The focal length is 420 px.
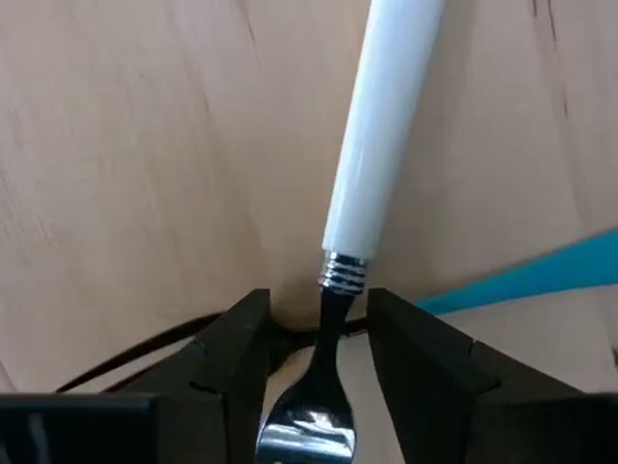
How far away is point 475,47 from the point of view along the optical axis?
0.369ft

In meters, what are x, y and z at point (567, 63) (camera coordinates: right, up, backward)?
(0.070, 0.045, -0.116)

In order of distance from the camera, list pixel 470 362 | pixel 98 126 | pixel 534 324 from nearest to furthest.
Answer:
pixel 470 362
pixel 98 126
pixel 534 324

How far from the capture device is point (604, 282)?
12.4 cm

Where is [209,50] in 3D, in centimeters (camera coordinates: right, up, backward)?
(-2.5, 4.6, -10.4)

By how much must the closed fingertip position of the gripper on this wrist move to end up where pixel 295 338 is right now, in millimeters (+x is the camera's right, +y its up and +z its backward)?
(-8, -9, -4)

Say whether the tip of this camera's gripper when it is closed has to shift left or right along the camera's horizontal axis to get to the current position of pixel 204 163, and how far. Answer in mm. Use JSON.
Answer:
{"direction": "left", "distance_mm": 31}

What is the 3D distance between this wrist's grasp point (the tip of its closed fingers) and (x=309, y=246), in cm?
1.7

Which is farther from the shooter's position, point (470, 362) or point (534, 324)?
point (534, 324)

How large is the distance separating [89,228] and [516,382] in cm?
10.0

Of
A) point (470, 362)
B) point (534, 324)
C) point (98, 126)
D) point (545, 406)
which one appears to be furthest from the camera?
point (534, 324)

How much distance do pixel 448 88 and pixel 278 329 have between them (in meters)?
0.079

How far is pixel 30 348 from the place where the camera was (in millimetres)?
107

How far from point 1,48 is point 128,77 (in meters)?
0.031

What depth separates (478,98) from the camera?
0.114 metres

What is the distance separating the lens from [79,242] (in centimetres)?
10.6

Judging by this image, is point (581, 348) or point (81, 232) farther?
point (581, 348)

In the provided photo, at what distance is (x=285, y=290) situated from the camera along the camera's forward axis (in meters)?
0.114

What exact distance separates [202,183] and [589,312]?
0.118 m

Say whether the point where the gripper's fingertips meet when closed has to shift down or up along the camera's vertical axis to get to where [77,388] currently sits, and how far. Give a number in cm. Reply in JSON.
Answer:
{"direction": "down", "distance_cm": 2.3}

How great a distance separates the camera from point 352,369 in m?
0.118

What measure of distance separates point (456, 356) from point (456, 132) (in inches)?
2.63

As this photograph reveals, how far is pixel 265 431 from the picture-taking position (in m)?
0.102

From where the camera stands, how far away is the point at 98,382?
0.364 feet

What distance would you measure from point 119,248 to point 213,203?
0.090 feet

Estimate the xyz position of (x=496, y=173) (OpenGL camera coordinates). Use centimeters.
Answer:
(5.1, 1.6, -11.8)

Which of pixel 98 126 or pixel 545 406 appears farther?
pixel 98 126
